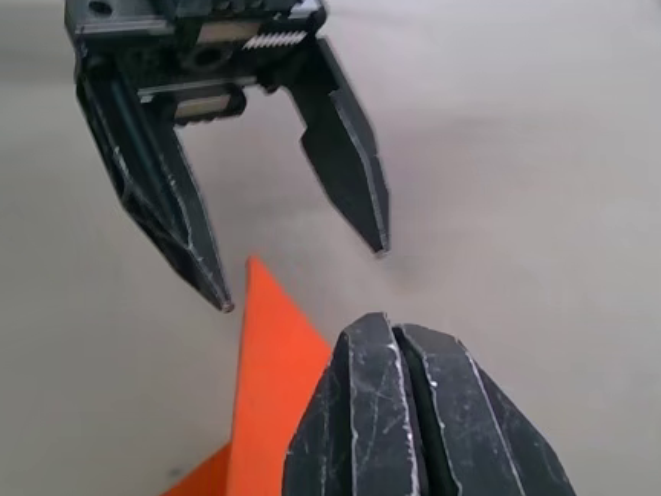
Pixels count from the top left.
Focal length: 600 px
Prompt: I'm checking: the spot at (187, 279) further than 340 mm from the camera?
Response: No.

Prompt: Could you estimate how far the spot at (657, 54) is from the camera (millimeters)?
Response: 294 mm.

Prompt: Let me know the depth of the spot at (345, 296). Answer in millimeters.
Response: 195 mm.

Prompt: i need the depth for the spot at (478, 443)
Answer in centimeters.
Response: 6.4 cm.

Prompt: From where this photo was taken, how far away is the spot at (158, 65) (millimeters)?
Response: 170 mm.

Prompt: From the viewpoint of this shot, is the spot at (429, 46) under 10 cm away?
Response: No.

